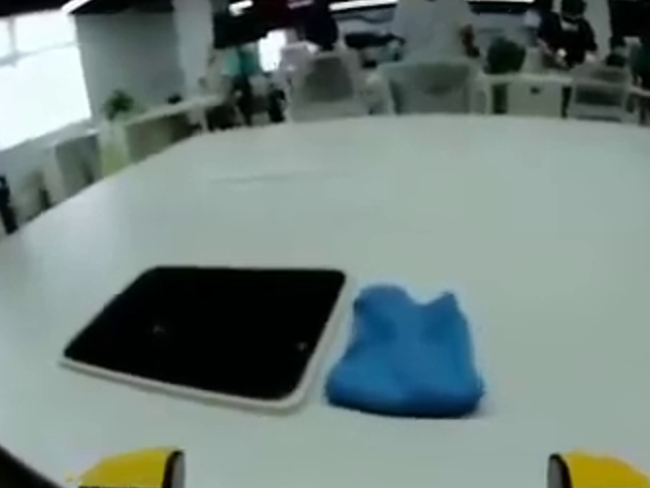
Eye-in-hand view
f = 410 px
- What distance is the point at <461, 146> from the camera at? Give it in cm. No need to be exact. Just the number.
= 76
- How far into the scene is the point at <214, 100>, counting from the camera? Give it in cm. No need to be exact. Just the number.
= 408
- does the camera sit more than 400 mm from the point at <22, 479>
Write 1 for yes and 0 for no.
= 0
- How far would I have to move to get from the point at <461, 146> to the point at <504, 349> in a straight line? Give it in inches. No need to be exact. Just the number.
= 23
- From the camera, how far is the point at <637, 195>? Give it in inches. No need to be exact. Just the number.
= 18
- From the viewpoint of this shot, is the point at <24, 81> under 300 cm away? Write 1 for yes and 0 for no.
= 0
